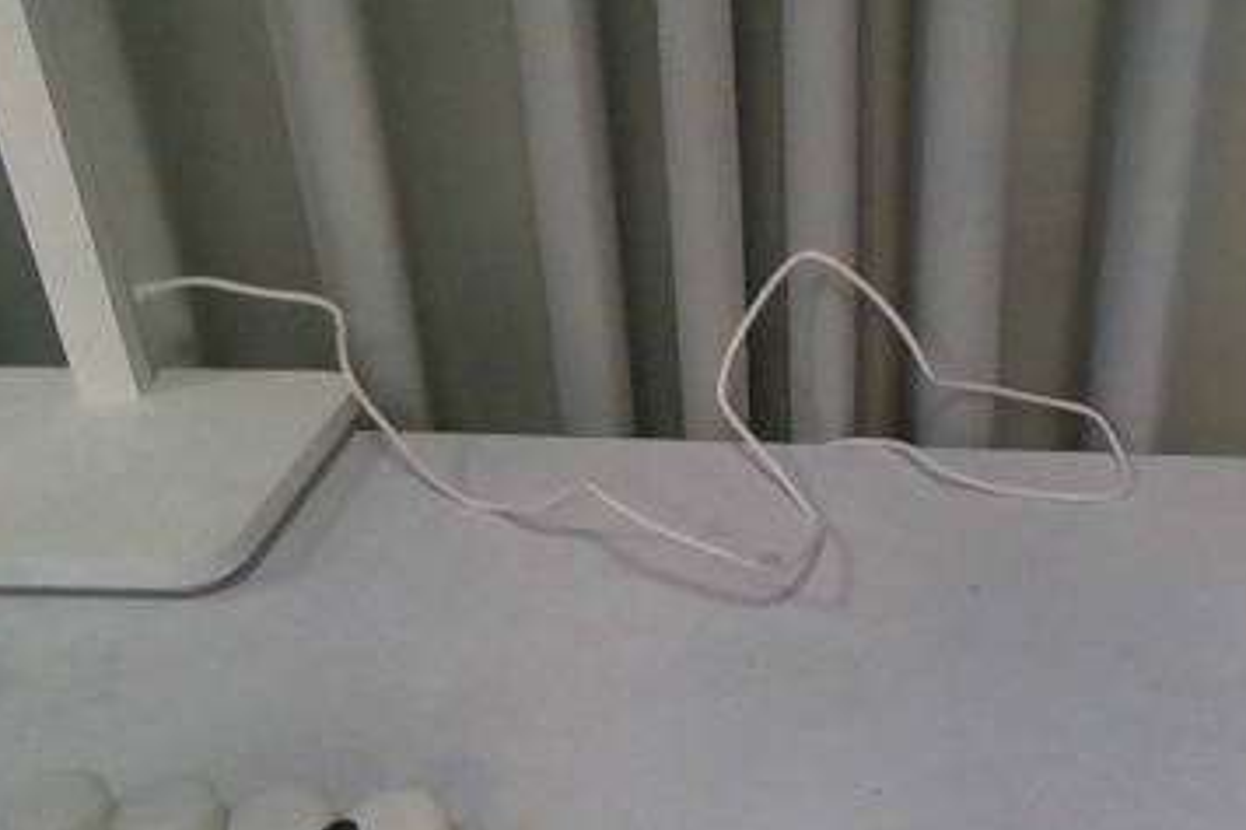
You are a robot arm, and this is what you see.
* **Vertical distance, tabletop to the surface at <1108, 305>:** 2 inches.
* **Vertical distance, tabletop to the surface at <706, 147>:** 5 inches.
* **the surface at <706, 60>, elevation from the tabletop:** 6 inches.
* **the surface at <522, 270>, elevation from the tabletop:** 2 inches.
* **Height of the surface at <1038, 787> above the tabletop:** 0 inches.
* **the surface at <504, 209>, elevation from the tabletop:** 3 inches.
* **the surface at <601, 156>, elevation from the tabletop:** 4 inches.
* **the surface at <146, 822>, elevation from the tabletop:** 1 inch.
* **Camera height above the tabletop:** 11 inches.
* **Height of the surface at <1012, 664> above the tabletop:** 0 inches.
